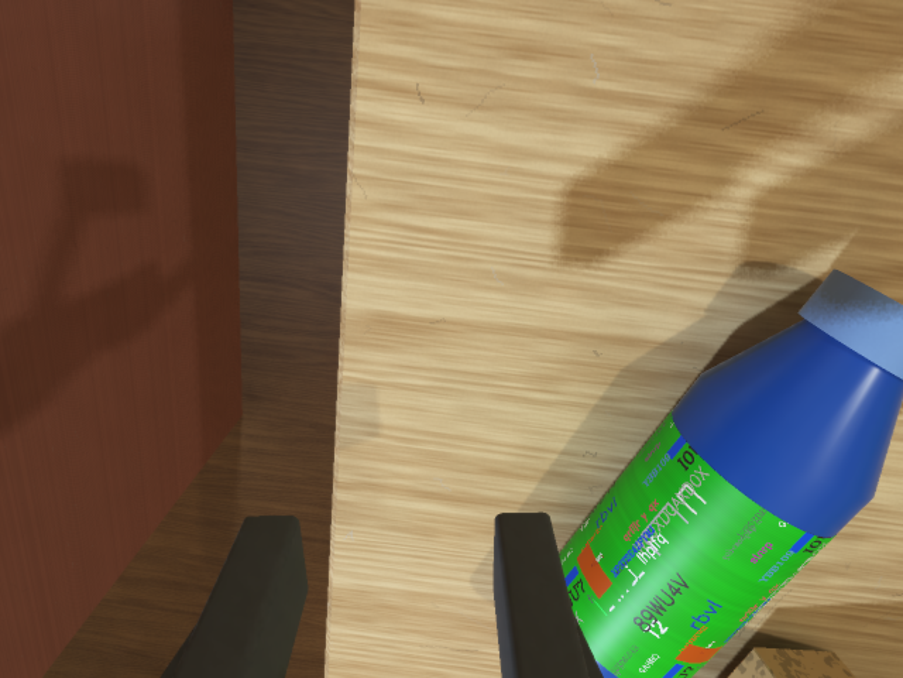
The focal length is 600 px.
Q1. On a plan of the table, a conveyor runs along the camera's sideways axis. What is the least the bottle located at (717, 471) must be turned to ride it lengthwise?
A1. 62°

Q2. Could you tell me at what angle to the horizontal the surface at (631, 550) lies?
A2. 56°

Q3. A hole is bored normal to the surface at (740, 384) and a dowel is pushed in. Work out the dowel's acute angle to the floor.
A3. 12°

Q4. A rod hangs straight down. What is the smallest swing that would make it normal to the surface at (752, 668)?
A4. 71°

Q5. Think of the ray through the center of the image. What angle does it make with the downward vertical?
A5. 22°

